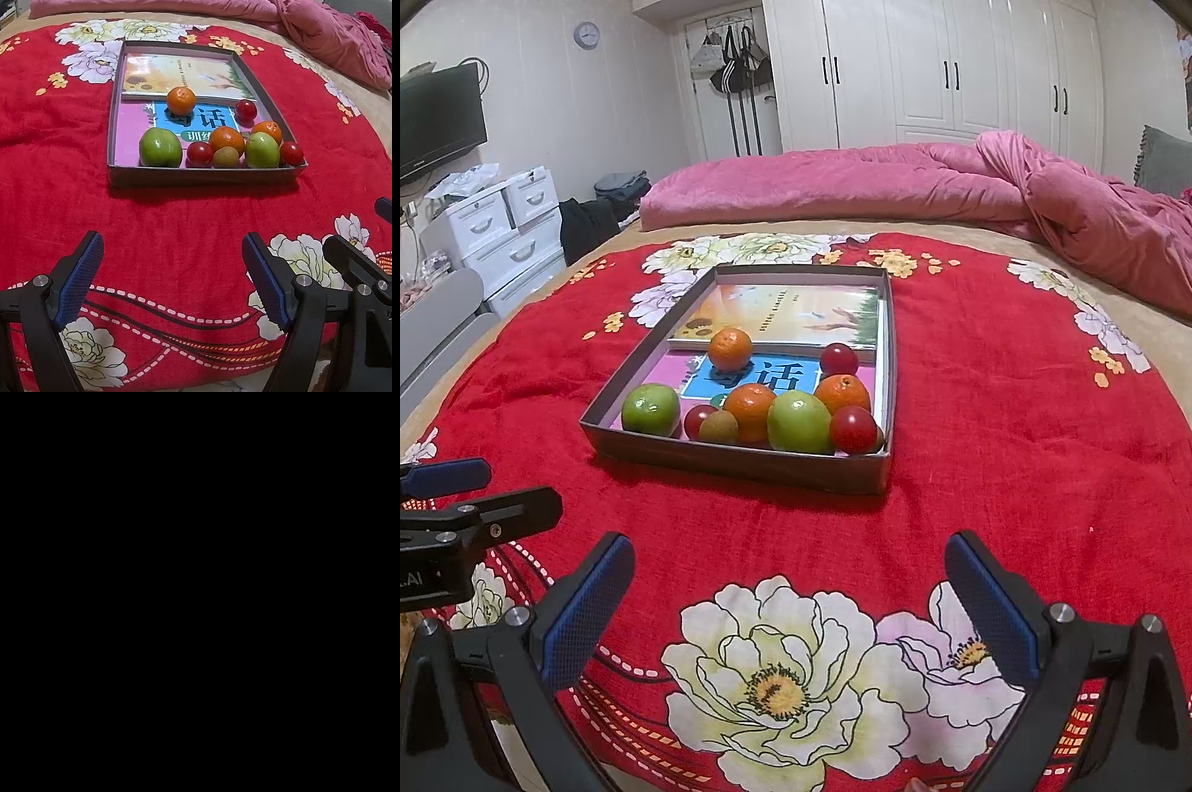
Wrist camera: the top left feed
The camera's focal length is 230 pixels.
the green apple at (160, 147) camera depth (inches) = 8
